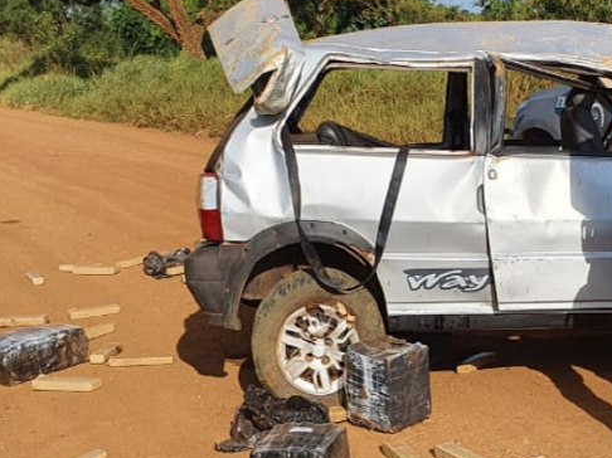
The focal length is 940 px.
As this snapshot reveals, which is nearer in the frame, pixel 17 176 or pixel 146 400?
pixel 146 400

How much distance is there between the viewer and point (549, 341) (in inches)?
240

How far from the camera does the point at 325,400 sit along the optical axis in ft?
16.6

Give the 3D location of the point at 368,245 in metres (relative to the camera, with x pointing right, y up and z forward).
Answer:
(0.33, -0.09, 4.92)

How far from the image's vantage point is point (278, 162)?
4967 millimetres

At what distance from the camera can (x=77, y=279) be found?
816 cm

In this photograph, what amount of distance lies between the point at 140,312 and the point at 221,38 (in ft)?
8.67

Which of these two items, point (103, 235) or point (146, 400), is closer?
point (146, 400)

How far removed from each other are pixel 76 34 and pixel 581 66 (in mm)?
34310

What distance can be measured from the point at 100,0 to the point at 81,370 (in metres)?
24.7

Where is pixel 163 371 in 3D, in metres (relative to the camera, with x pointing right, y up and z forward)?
(-0.90, -0.90, 5.88)

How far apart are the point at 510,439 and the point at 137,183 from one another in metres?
8.66

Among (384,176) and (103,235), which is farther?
(103,235)

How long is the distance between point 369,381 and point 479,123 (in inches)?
57.3

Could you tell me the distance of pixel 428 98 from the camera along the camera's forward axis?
43.1ft

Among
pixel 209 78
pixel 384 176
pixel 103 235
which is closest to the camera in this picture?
pixel 384 176

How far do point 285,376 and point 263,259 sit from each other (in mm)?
643

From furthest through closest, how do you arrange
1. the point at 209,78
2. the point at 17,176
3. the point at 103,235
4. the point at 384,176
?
1. the point at 209,78
2. the point at 17,176
3. the point at 103,235
4. the point at 384,176

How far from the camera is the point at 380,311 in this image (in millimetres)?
5097

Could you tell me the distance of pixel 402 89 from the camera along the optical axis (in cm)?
1364

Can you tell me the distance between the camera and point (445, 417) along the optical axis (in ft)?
16.3

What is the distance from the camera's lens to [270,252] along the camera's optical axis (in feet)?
16.2

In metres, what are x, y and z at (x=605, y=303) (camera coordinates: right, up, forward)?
(1.57, -0.39, 4.96)
